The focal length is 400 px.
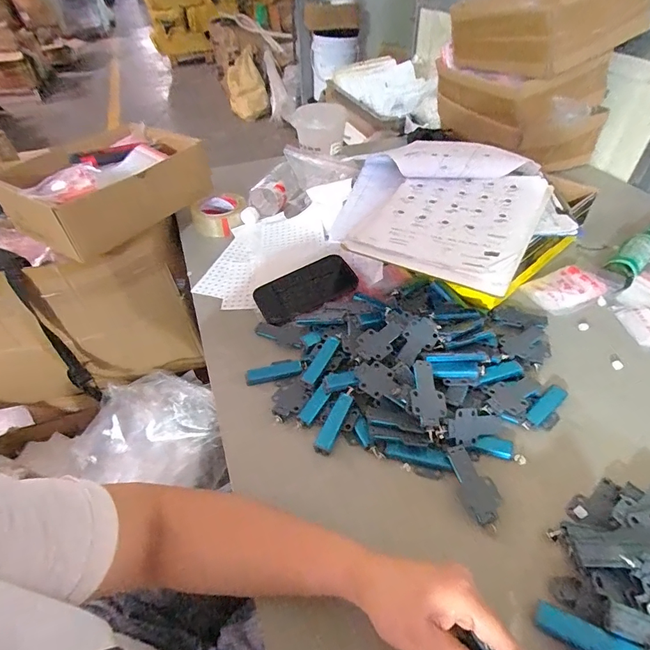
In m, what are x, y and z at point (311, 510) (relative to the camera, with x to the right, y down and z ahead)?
(-0.015, 0.206, 0.446)

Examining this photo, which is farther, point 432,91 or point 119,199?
point 432,91

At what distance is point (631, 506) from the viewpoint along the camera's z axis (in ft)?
1.317

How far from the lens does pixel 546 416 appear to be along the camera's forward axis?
1.620 feet

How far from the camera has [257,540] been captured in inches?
13.98

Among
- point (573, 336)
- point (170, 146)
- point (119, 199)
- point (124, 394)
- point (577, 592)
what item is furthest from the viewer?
point (124, 394)

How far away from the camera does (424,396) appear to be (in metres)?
0.467

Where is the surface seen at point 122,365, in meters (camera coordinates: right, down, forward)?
(-0.463, 0.092, 0.912)

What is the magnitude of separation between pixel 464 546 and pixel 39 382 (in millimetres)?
949

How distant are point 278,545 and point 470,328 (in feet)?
1.215

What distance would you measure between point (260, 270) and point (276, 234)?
0.112 metres

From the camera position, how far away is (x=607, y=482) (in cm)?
44.3

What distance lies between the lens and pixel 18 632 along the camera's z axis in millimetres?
231

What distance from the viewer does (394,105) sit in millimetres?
1320

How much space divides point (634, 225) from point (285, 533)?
34.76 inches

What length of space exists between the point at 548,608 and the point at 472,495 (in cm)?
10.8

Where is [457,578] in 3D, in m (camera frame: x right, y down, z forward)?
(0.100, 0.190, 0.302)

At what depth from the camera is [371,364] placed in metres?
0.514

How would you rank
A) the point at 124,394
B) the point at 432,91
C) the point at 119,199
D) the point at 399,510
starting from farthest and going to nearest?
the point at 432,91 > the point at 124,394 > the point at 119,199 > the point at 399,510

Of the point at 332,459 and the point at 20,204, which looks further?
the point at 20,204

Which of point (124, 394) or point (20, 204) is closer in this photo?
point (20, 204)

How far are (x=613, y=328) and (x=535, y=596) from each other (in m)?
0.415

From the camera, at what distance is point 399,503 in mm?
442
